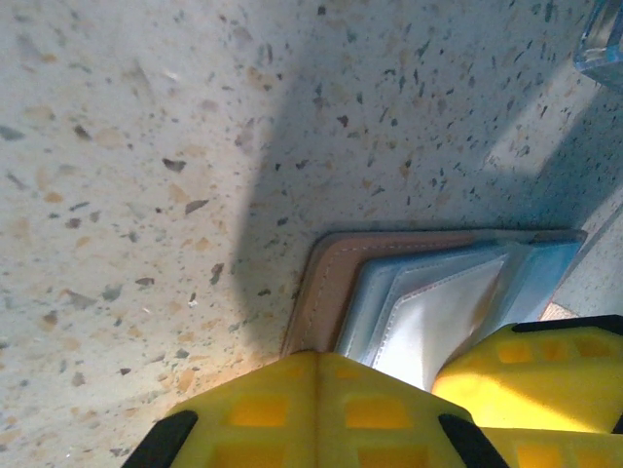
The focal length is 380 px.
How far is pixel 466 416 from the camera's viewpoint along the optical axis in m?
0.062

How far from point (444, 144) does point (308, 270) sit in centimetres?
4.4

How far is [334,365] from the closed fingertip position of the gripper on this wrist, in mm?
15

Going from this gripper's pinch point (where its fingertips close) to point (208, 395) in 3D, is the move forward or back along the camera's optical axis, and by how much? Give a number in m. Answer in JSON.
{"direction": "back", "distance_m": 0.025}

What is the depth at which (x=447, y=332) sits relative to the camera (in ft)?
0.399

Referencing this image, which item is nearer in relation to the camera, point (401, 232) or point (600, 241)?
point (401, 232)

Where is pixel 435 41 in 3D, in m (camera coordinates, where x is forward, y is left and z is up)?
(0.073, -0.024, 0.037)

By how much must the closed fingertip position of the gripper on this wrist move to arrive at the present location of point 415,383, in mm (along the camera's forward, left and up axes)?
(33, -33, -16)

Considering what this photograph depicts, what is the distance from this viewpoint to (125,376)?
0.218 ft

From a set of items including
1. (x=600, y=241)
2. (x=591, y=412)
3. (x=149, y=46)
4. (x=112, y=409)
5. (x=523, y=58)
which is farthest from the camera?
(x=600, y=241)

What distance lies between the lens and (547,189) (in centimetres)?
13.8

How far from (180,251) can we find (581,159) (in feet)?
0.504

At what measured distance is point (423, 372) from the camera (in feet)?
0.414

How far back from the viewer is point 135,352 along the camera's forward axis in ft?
0.215

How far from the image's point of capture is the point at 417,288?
9.7cm

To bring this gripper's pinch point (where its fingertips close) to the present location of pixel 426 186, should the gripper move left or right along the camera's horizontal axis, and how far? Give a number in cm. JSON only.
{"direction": "right", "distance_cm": 2.7}

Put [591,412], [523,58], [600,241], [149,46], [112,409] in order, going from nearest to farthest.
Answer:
[149,46] < [112,409] < [523,58] < [591,412] < [600,241]

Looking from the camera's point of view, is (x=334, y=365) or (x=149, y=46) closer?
(x=149, y=46)

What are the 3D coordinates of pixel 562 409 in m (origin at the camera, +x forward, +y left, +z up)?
(0.122, -0.082, -0.057)

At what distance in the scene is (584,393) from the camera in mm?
118

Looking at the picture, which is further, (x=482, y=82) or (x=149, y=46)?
(x=482, y=82)

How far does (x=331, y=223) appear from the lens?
0.260 feet

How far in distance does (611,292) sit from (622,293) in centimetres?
5.3

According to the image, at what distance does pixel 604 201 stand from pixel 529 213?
85 mm

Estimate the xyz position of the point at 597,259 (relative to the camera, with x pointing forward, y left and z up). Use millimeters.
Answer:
(237, -181, -17)

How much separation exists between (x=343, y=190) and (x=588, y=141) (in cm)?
11.9

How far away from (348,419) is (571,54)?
0.113 metres
